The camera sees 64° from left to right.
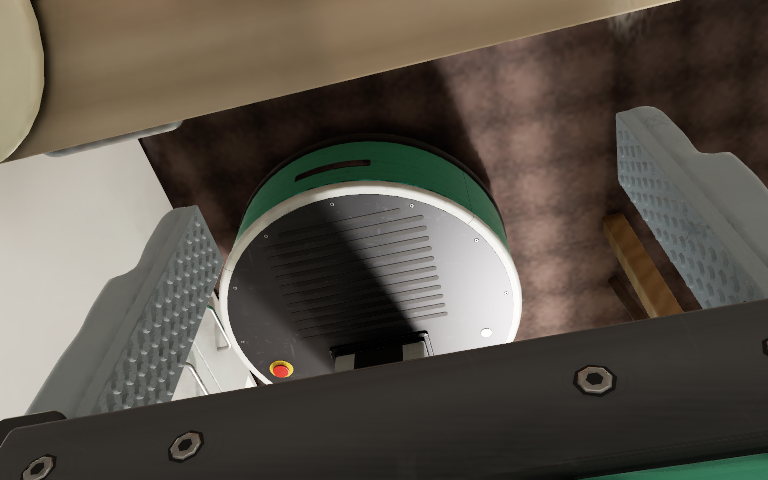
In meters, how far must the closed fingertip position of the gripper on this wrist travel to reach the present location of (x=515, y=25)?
0.220

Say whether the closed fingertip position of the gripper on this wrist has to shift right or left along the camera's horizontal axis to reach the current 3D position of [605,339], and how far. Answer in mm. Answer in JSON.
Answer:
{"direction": "right", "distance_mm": 21}

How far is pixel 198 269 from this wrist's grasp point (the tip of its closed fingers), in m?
0.058

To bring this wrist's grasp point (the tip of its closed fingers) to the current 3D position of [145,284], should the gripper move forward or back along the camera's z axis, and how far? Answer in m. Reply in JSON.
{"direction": "back", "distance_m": 0.027}

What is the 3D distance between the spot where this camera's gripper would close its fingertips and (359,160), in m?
0.928

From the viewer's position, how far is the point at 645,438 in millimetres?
62

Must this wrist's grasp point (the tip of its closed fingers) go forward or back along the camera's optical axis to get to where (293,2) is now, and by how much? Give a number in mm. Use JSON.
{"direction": "forward", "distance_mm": 172}

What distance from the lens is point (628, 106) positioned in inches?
47.60

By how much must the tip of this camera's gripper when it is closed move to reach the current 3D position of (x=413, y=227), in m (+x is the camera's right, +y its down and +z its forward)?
(0.045, -0.009, 0.884)

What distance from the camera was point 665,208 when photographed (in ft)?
0.413

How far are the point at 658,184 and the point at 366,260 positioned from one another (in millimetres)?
963

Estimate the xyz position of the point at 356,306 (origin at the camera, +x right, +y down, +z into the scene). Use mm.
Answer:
(-52, 125, 1146)

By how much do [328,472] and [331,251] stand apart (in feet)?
3.321

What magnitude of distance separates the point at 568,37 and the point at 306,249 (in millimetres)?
623

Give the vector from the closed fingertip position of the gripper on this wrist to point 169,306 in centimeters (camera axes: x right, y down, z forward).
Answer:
(-5.5, 2.8, -2.4)

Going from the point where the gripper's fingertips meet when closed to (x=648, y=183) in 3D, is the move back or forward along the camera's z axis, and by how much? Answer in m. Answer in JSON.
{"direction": "back", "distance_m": 0.030}

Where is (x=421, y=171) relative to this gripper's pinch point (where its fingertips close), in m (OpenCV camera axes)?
(0.061, -0.108, 0.917)

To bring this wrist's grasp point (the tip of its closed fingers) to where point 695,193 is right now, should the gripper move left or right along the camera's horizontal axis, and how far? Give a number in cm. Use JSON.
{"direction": "right", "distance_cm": 5.4}

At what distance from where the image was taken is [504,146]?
125.8 cm

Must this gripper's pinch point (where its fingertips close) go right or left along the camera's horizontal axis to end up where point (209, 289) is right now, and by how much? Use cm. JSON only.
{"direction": "left", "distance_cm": 5.2}
